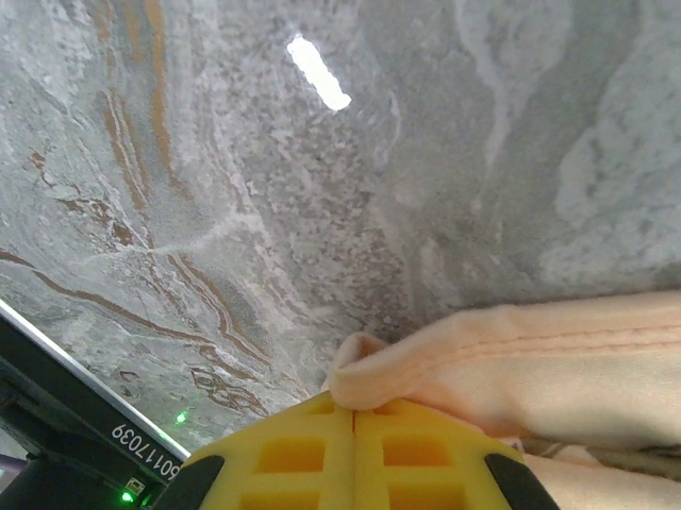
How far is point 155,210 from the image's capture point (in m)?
0.084

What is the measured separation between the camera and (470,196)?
0.200ft

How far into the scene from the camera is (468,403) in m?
0.081

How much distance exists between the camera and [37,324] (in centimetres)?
13.2

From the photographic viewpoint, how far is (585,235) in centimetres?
5.9

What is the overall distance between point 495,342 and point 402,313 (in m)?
0.017

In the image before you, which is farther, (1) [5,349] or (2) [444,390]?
(1) [5,349]

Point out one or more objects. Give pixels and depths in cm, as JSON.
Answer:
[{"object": "pale cloth", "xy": [553, 362], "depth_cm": 6.9}]

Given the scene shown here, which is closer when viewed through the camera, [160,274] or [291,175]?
[291,175]

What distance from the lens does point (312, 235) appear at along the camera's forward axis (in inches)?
2.94

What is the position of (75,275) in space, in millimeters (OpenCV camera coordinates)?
(-71, 5, 108)

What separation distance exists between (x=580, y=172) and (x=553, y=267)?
0.016m

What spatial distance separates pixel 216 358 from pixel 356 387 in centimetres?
5.0

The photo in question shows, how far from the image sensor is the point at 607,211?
0.056 m

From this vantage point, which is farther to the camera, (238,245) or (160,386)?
(160,386)

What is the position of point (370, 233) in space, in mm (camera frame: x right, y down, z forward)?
(4, -4, 71)

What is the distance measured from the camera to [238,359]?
107 millimetres

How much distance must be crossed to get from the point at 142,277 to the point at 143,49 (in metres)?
0.054
